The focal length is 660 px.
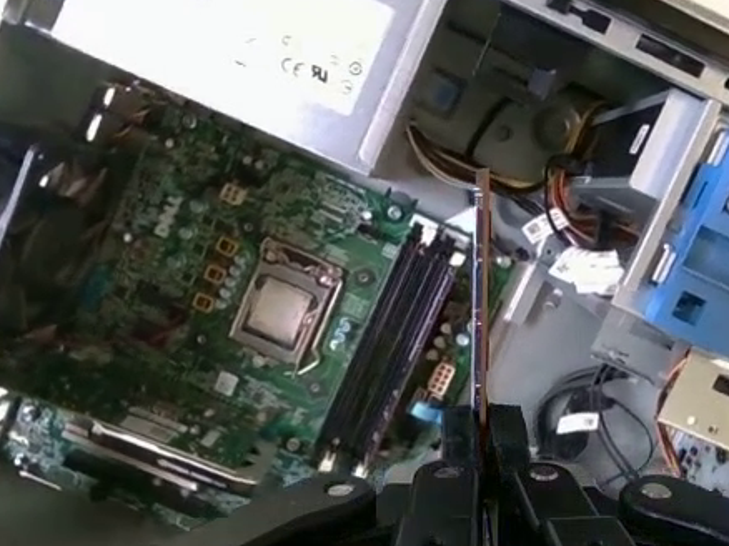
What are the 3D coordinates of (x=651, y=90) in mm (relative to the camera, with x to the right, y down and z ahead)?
(123, -78, 269)

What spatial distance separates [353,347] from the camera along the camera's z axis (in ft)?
1.340

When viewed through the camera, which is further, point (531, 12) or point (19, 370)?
point (19, 370)

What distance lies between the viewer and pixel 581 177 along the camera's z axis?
32.1 centimetres

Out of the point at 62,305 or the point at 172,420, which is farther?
the point at 172,420

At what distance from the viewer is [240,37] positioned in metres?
0.248

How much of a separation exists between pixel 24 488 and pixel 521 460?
15.04 inches

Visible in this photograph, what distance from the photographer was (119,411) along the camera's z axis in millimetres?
361

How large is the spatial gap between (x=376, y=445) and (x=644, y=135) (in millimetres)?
236

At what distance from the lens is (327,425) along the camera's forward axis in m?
0.409

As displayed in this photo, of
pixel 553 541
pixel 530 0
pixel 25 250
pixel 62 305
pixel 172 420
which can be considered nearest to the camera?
pixel 553 541

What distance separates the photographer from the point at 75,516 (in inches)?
16.14

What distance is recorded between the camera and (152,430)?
35.7 cm

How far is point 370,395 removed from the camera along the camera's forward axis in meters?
0.403

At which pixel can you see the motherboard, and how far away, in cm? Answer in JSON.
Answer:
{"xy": [197, 267], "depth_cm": 40.8}

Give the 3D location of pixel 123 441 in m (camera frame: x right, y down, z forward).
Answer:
(-0.122, 0.086, 0.351)

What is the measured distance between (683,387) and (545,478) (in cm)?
16.2

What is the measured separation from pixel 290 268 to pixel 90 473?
7.02 inches
